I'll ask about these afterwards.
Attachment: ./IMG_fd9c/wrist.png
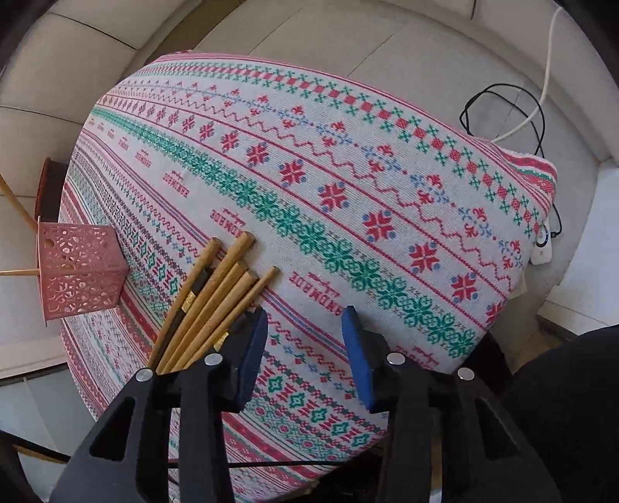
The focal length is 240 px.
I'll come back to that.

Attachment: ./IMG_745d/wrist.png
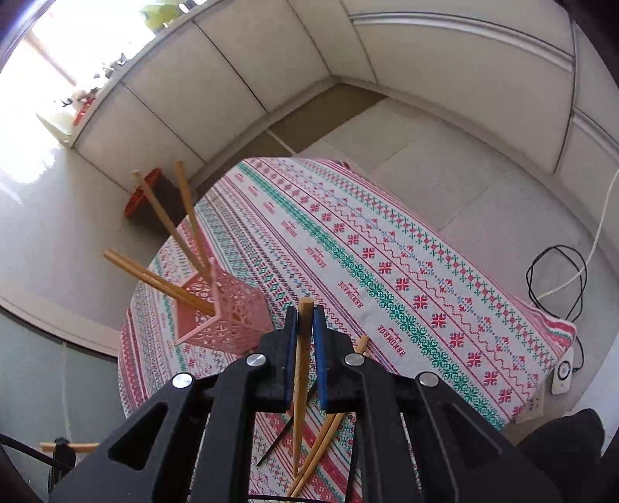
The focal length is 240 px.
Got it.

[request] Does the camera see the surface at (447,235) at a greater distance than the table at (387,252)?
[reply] yes
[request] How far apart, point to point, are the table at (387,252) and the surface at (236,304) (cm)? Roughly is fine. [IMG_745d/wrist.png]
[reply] 18 cm
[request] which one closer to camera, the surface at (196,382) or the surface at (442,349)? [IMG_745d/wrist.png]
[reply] the surface at (196,382)
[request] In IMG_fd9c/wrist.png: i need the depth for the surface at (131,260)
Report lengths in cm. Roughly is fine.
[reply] 19 cm
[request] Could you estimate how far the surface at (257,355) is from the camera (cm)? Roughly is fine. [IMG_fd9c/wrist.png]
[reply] 10 cm
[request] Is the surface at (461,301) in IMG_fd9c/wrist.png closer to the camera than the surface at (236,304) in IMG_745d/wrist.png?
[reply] yes
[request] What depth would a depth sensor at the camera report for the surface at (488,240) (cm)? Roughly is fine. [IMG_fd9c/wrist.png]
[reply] 10 cm
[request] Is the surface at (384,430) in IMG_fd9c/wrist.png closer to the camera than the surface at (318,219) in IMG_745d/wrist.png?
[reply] yes
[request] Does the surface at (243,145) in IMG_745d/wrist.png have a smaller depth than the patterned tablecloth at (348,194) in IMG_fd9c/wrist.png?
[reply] no
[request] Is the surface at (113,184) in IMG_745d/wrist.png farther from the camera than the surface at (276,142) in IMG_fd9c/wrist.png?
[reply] yes
